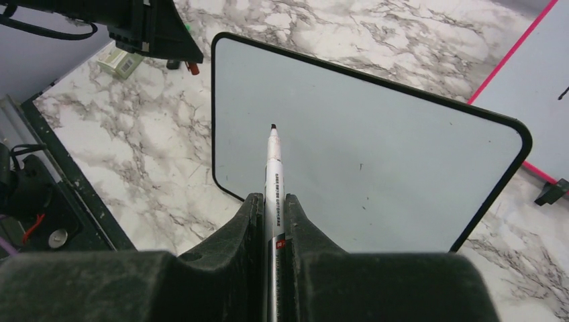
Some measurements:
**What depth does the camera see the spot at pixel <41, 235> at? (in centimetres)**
~44.7 centimetres

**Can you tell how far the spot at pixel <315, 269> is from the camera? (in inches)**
~1.3 inches

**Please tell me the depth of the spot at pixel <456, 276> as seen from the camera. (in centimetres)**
~3.1 centimetres

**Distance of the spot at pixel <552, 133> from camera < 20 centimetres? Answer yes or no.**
No

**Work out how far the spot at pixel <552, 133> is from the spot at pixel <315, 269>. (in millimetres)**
~437 millimetres

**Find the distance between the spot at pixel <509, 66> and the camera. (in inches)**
~14.0 inches

